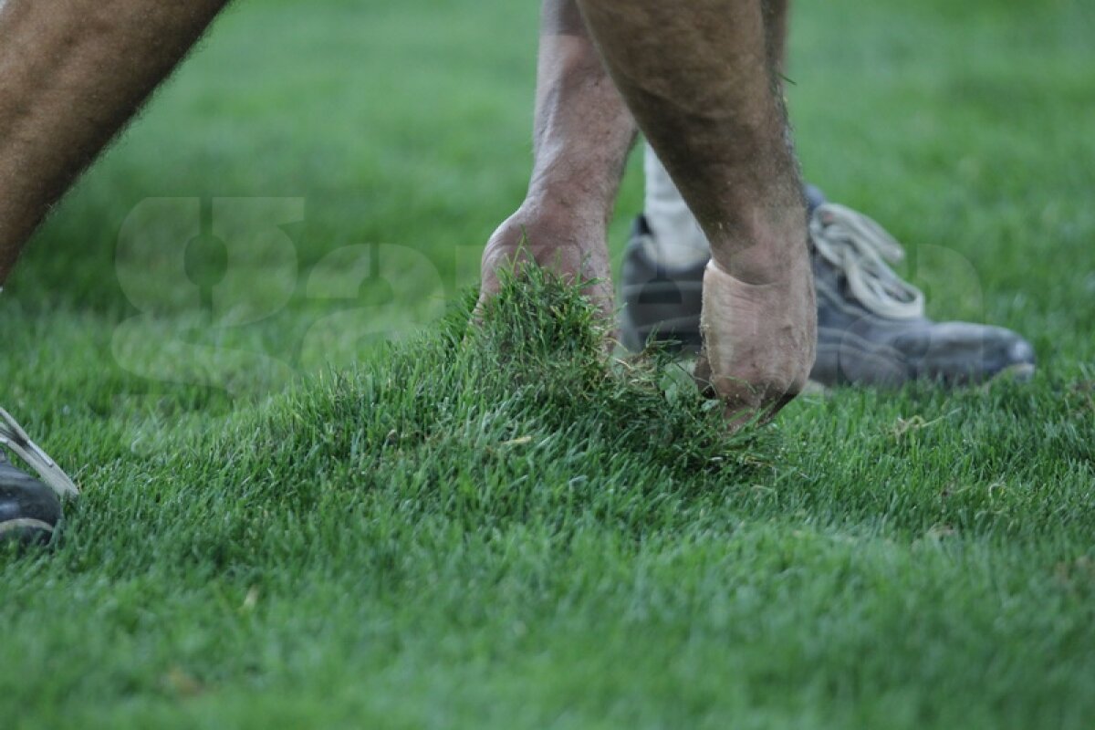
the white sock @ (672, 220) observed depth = 120.6 cm.
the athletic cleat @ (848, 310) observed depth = 119.6 cm.
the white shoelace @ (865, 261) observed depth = 122.6 cm.
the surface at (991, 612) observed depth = 82.3 cm.
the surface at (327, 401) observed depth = 95.6 cm.
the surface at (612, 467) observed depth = 92.0 cm.
